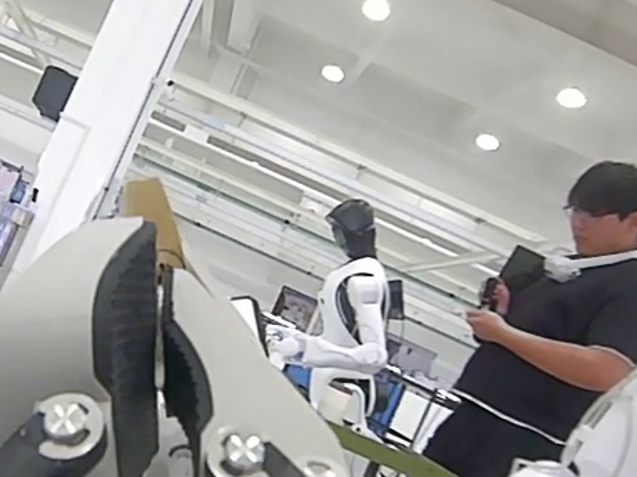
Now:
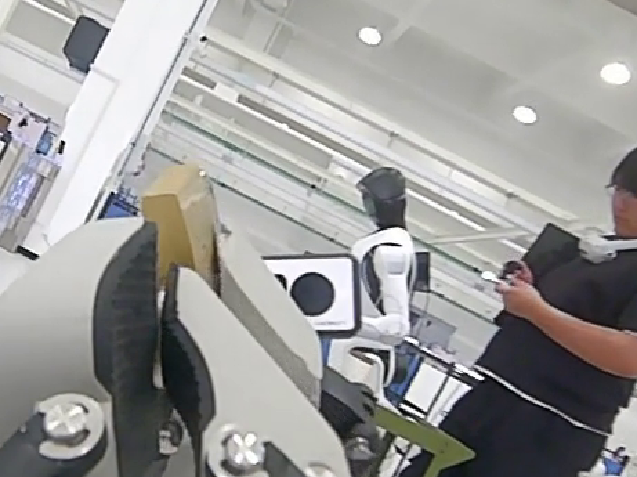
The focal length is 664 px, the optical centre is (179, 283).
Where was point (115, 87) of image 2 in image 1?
[85, 133]
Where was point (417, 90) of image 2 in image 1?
[382, 123]
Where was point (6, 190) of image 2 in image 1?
out of view
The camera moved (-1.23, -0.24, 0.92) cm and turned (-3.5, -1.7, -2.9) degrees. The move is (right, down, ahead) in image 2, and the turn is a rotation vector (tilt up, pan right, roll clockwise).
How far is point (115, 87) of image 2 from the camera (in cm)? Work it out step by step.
Match in image 1: (85, 133)
Lens distortion: small
Corrected for the turn = (85, 133) rotated by (3.5, 1.7, 2.9) degrees = (112, 86)
Shift in x = 112 − 115 = -3 px, too small to triangulate
Estimated depth ≈ 373.8 cm
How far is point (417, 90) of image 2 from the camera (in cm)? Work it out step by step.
Match in image 1: (382, 123)
Lens distortion: small
Corrected for the turn = (382, 123) rotated by (3.5, 1.7, 2.9) degrees = (416, 89)
Shift in x = 416 − 417 = -1 px, too small to triangulate
Estimated depth ≈ 587.9 cm
